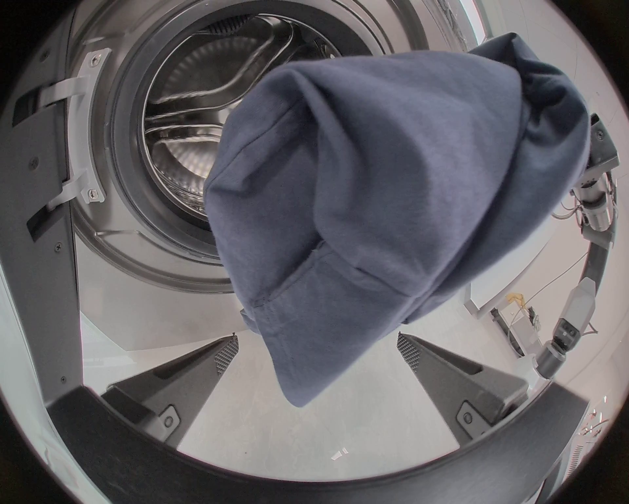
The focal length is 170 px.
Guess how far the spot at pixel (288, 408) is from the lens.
Approximately 33.3 centimeters.
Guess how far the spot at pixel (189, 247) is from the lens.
Approximately 17.7 centimeters.
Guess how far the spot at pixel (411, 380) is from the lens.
Approximately 51.9 centimeters.
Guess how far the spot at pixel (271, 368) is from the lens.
Approximately 39.5 centimeters.
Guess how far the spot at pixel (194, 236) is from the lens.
Approximately 18.3 centimeters.
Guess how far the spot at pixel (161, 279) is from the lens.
Approximately 17.7 centimeters.
